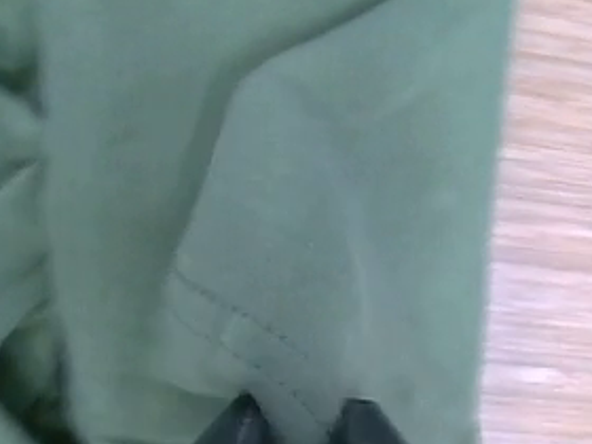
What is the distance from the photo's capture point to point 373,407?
0.138 m

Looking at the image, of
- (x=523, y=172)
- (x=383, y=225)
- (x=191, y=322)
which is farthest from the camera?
(x=523, y=172)

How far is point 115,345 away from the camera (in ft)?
0.529

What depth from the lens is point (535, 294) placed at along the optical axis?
226 mm

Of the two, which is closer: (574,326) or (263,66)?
(263,66)

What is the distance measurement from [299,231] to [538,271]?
0.104 m

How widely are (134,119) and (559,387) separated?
0.142m

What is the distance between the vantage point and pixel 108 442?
163 millimetres

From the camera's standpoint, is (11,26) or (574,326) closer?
(11,26)

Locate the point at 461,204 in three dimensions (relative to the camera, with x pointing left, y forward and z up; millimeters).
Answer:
(-37, 187, 4)

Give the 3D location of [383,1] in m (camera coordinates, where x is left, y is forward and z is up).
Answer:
(-0.018, 0.171, 0.044)

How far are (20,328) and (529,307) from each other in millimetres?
134

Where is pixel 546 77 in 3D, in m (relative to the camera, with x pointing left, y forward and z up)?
(-0.066, 0.222, 0.038)

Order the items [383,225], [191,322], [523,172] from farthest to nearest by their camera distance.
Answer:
[523,172]
[383,225]
[191,322]

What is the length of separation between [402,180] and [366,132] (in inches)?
0.56

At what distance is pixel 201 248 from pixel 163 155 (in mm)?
25

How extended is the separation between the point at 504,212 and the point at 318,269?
9.5cm

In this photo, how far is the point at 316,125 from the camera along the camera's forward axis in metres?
0.157

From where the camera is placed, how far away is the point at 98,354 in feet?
0.528

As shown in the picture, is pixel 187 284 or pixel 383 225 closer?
pixel 187 284

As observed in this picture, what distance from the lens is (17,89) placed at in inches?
6.77

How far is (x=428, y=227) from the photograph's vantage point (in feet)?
0.595

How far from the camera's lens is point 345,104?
16.4 centimetres
